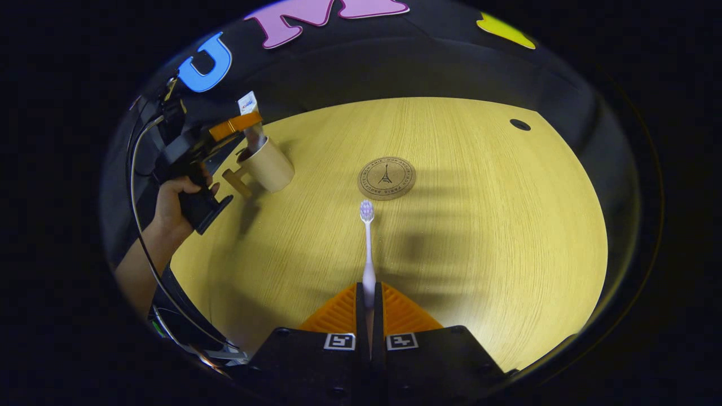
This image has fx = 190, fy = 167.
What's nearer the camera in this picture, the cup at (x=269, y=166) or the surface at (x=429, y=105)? It's the cup at (x=269, y=166).
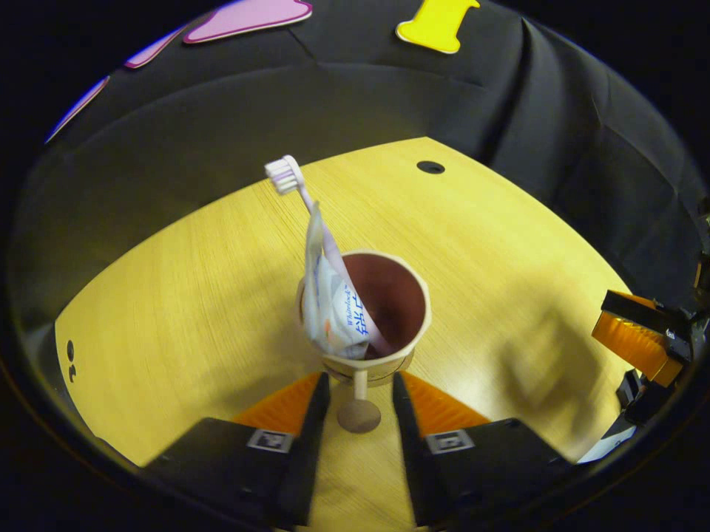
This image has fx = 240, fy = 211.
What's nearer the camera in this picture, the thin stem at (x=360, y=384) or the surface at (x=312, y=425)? It's the surface at (x=312, y=425).
